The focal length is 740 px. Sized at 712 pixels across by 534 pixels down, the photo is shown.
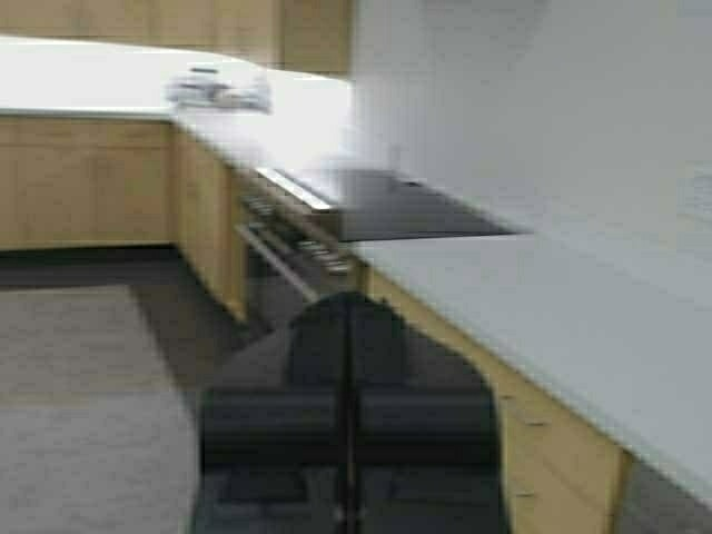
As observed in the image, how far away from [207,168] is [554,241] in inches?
64.53

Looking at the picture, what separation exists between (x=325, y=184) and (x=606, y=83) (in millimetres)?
955

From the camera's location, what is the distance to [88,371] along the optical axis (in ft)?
8.267

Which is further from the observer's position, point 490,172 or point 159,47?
point 159,47

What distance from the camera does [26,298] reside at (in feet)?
9.943

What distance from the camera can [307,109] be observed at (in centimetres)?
338.5

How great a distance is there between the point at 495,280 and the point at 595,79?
563mm

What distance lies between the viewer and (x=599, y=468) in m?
1.129

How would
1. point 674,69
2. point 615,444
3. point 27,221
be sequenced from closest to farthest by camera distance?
point 615,444 → point 674,69 → point 27,221

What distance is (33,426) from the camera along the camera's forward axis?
2180mm

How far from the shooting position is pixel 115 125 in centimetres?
338.6

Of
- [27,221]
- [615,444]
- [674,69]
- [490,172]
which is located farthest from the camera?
[27,221]

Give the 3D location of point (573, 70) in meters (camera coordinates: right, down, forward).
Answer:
(0.522, -0.534, 1.811)

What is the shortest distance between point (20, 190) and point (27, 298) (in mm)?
547

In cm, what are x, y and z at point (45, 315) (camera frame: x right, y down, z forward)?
(-122.9, 10.3, 290.1)

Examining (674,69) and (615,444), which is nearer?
(615,444)

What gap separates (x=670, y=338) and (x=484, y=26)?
1141 millimetres

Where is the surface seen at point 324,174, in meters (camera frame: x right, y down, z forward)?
(-0.118, -0.388, 2.498)

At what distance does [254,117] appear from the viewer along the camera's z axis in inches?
140.13

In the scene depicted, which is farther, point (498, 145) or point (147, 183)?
point (147, 183)

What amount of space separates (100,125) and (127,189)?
31.1cm

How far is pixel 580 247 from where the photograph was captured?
1846mm

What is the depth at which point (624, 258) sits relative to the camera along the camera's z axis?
5.644 ft
